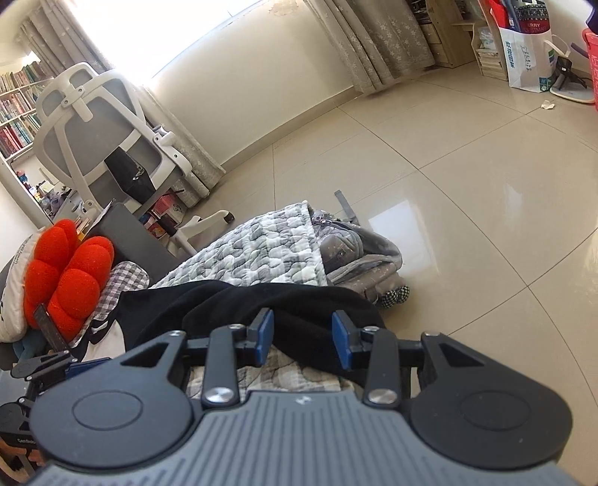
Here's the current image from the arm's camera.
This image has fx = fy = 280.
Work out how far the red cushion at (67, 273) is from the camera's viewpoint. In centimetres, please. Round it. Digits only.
55

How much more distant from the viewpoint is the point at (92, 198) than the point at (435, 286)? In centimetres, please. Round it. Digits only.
31

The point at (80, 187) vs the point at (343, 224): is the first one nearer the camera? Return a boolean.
false

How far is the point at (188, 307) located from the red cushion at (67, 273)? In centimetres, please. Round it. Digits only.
58

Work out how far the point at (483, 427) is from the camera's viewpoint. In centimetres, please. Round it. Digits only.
4

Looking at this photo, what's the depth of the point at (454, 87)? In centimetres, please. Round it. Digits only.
123

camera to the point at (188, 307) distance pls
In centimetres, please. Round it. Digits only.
27

